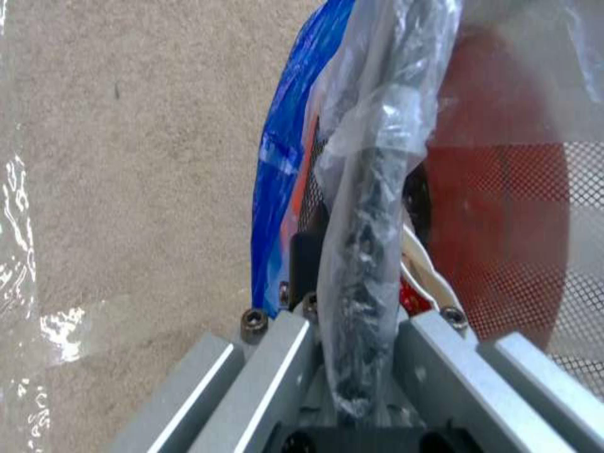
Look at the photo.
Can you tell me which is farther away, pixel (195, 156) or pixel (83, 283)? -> Pixel (195, 156).
